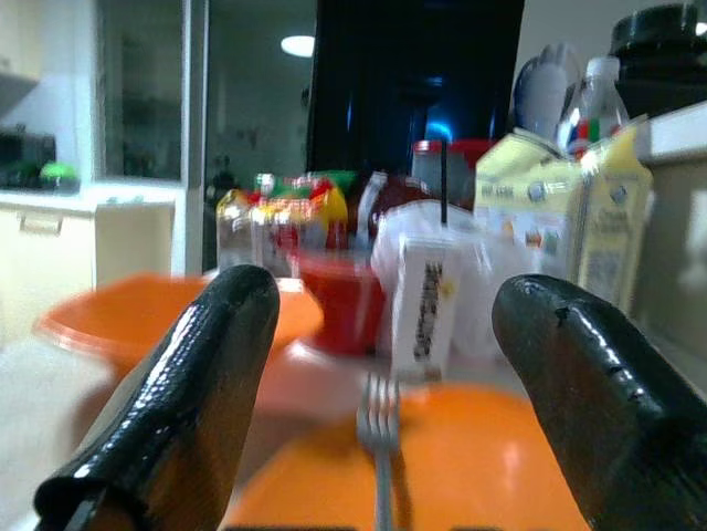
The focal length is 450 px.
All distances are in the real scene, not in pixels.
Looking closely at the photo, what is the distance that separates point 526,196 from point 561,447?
35.1cm

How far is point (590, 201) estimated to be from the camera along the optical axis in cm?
34.5

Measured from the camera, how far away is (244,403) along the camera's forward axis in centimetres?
8.1

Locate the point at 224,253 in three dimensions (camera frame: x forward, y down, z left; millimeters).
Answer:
(528, -8, 150)

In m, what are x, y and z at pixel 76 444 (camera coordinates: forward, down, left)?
(0.253, 0.104, 0.156)

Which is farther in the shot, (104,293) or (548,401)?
(104,293)

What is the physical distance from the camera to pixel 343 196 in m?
0.543

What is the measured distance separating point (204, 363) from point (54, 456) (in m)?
0.241

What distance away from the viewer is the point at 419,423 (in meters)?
0.273

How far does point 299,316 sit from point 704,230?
0.363m

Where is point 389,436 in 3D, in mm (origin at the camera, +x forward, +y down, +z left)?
(258, 101, -22)

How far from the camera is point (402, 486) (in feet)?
0.726

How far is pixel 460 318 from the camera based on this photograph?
34.7 centimetres

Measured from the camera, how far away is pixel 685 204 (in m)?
0.422

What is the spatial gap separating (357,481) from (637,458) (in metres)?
0.185

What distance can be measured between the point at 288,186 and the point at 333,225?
14.2 cm

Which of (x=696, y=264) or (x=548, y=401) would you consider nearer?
(x=548, y=401)

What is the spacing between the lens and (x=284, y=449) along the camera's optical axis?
0.256m

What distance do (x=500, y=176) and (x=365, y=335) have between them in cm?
20.6

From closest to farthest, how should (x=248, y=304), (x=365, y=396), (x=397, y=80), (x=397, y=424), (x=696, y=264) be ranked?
(x=248, y=304) < (x=397, y=424) < (x=365, y=396) < (x=696, y=264) < (x=397, y=80)

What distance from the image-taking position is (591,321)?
7.2 cm

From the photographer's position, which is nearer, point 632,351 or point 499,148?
point 632,351

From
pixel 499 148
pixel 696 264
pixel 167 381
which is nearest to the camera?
pixel 167 381
